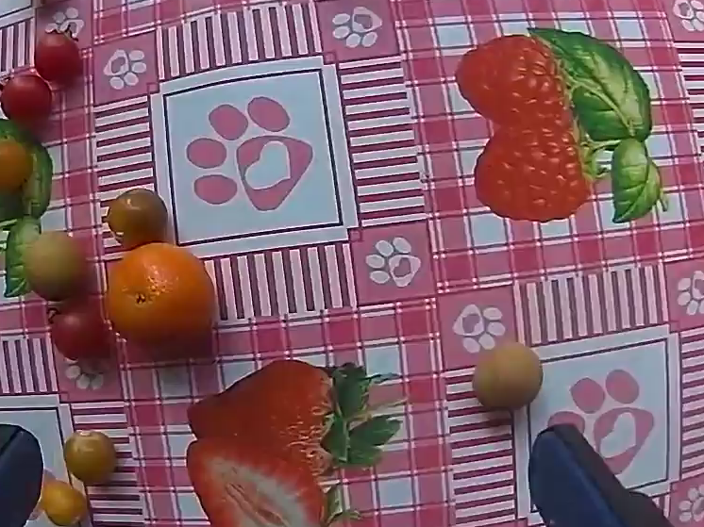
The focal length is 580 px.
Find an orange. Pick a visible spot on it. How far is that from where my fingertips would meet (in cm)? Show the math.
Where the fingertips would meet: at (288, 425), depth ≈ 12.9 cm
Orange: at (158, 300), depth ≈ 19.1 cm
Forward = object depth - fingertip depth = 19.1 - 12.9 = 6.2 cm
Right of the fingertips ≈ -4.3 cm
Down from the fingertips ≈ -2.5 cm
Total distance = √(forward² + right² + down²) = √(6.2² + (-4.3)² + (-2.5)²) = 7.9 cm
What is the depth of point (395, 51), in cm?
21.4
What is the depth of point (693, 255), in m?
0.196
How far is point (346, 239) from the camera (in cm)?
21.5
